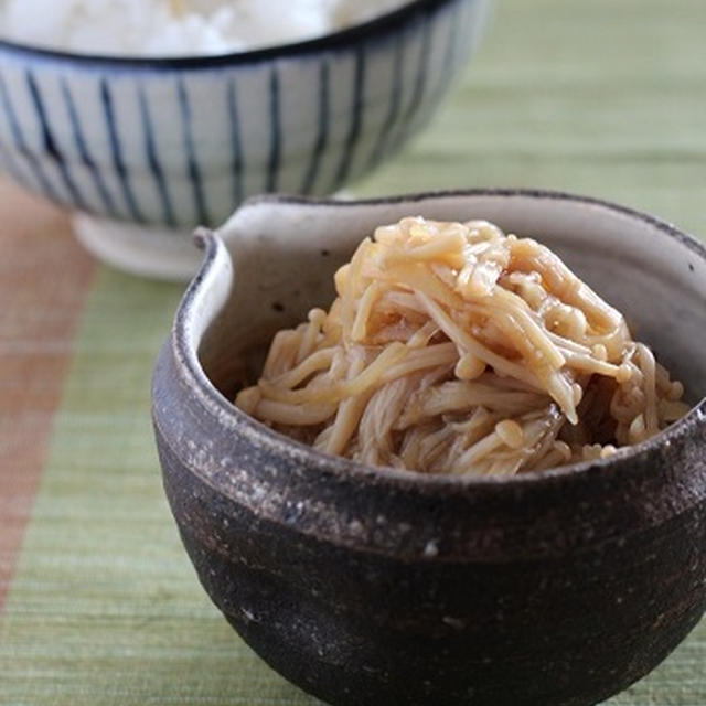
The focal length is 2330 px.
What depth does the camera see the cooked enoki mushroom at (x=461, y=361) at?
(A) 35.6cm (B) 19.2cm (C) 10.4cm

(A) 35.6cm

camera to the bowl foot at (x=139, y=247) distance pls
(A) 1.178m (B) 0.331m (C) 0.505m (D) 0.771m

(C) 0.505m

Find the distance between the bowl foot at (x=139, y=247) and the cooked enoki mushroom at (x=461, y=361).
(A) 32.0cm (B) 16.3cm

(B) 16.3cm

